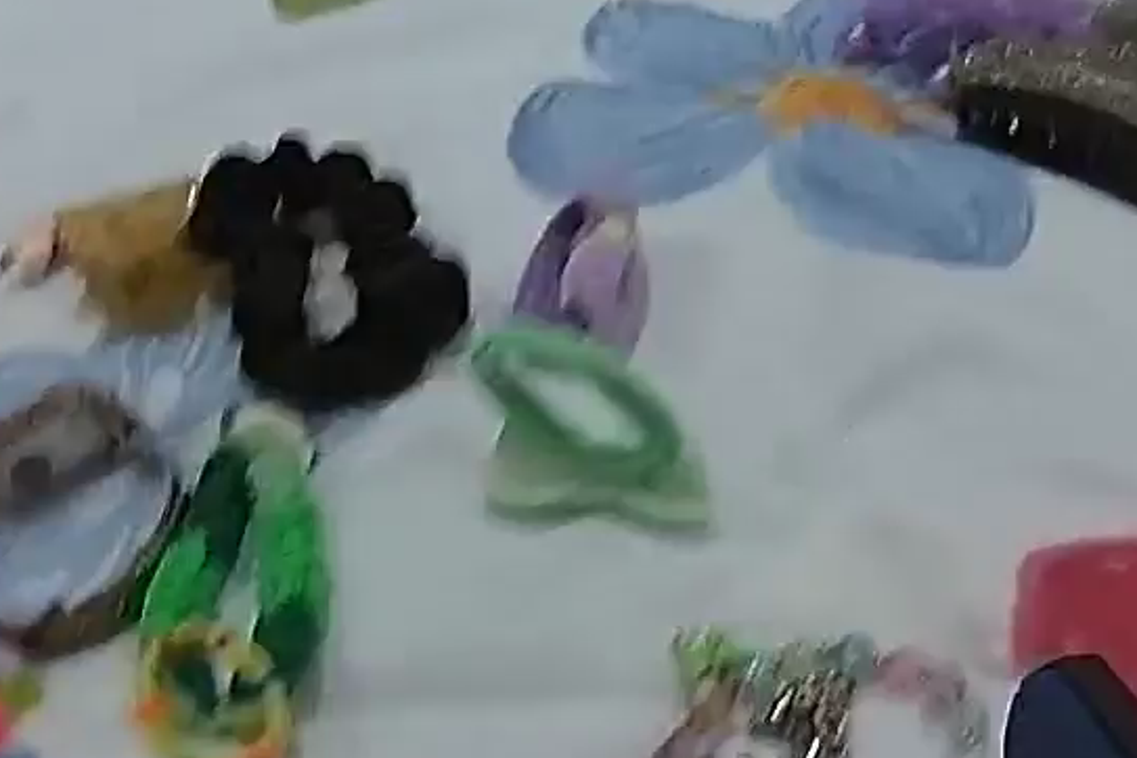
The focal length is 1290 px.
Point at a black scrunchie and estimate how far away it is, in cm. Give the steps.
Pixel: (269, 216)
Endpoints: (232, 308), (416, 229)
Apparent size = √((416 - 232)² + (308 - 229)²) = 200 px
True size ≈ 5.2 cm
Depth = focal length · true size / apparent size = 1290 · 5.2 / 200 = 33.5 cm
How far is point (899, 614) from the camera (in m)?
0.230
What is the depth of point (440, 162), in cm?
38.9
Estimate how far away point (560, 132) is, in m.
0.396
